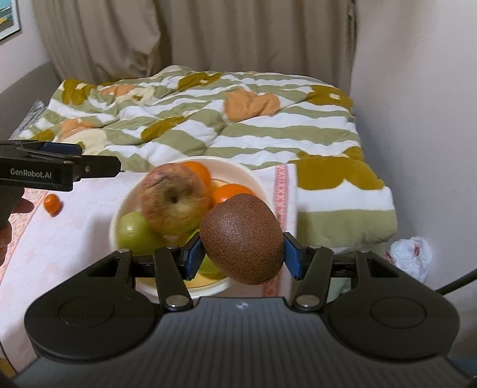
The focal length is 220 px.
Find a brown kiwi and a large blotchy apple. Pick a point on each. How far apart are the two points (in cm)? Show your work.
Brown kiwi: at (241, 237), depth ≈ 11.5 cm
Large blotchy apple: at (174, 198), depth ≈ 20.1 cm
Difference across the image ≈ 6.5 cm
Depth difference = 20.1 − 11.5 = 8.6 cm
Total distance = √(difference across the image² + depth difference²) = √(6.5² + 8.6²) = 10.8 cm
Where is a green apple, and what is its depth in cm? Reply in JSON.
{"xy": [132, 229], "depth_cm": 21.5}
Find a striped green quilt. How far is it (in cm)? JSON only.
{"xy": [343, 203], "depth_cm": 39.9}
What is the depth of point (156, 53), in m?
1.09
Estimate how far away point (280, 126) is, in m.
0.74
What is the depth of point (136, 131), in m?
0.76
